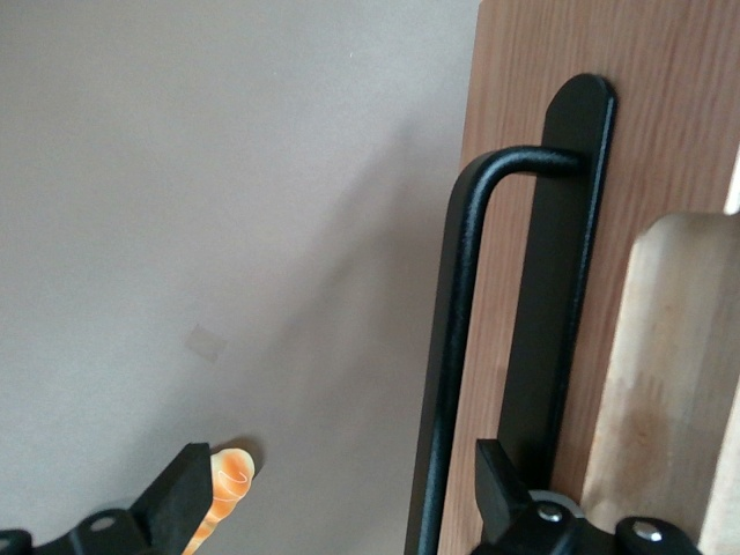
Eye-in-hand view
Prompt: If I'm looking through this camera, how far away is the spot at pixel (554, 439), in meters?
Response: 0.131

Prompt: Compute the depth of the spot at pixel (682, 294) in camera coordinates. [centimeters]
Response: 10.6

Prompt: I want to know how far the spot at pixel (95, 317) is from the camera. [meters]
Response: 0.352

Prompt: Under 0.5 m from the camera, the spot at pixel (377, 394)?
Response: Yes.

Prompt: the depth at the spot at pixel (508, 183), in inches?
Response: 6.5

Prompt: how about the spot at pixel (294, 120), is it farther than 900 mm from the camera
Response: No.

